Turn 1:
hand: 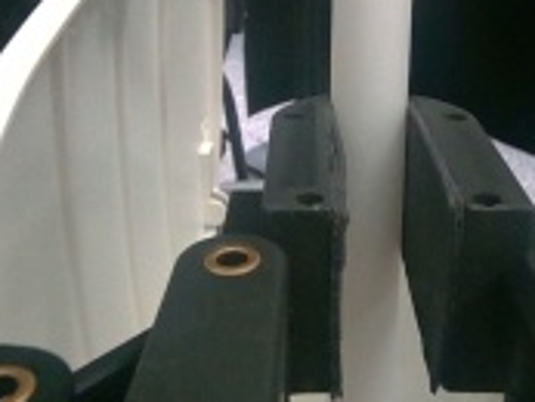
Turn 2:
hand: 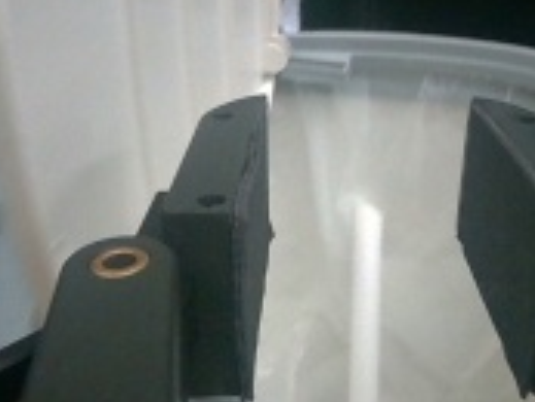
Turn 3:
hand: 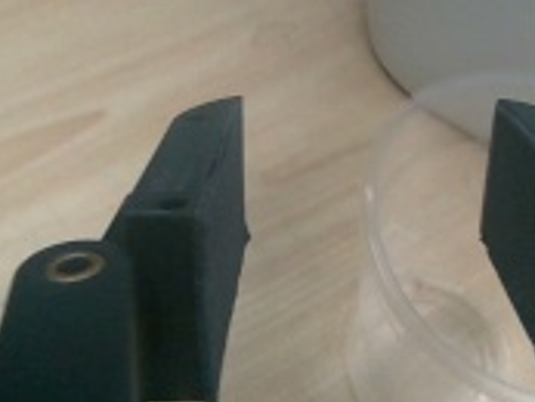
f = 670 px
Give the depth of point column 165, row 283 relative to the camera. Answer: 81 millimeters
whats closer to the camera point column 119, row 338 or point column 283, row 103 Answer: point column 119, row 338
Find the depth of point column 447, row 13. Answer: 207 millimeters
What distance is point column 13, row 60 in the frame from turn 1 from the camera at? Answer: 99 millimeters
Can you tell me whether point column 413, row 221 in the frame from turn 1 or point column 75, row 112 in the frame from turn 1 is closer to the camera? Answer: point column 413, row 221 in the frame from turn 1
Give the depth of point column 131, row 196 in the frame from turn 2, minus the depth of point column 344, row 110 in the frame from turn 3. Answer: -112 millimeters
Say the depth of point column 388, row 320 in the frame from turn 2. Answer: 320 millimeters
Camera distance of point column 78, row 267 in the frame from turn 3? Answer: 76 millimeters
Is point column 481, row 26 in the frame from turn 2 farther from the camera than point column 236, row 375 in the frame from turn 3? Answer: yep
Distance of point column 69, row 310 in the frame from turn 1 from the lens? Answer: 146 millimeters
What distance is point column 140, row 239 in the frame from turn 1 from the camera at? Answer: 193 millimeters
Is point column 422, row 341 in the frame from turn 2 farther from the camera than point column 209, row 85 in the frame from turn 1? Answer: yep
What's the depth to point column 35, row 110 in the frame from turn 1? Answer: 108 millimeters
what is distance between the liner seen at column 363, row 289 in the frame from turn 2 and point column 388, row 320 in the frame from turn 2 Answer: 21 millimeters
